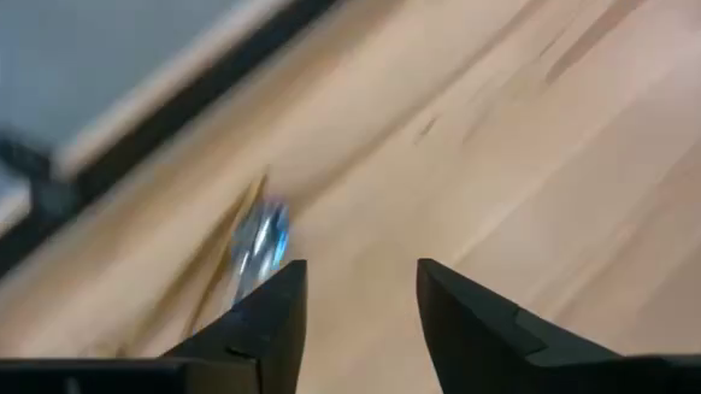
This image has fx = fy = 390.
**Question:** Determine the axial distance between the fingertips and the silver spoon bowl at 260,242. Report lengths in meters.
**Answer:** 0.12

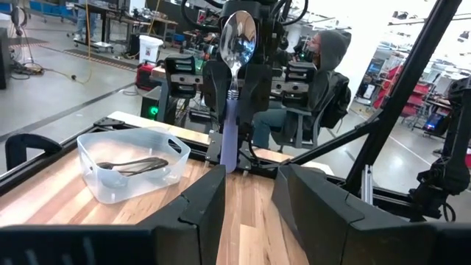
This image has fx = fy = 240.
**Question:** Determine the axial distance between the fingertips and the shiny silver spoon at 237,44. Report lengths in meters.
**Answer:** 0.15

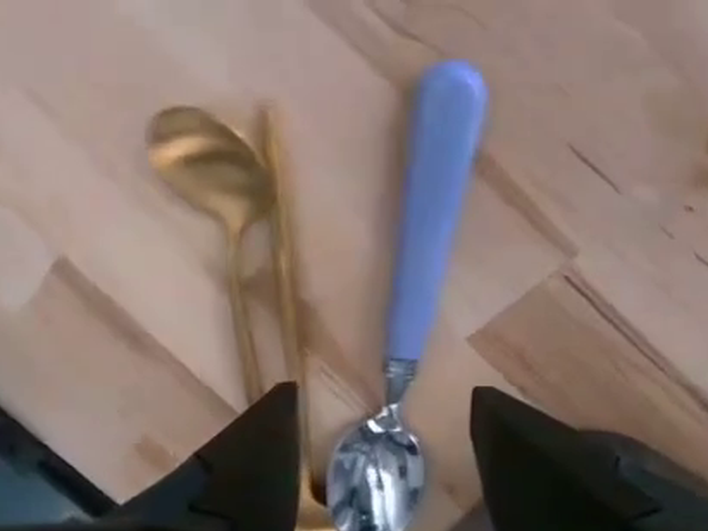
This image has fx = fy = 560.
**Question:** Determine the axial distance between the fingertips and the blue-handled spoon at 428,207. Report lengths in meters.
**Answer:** 0.06

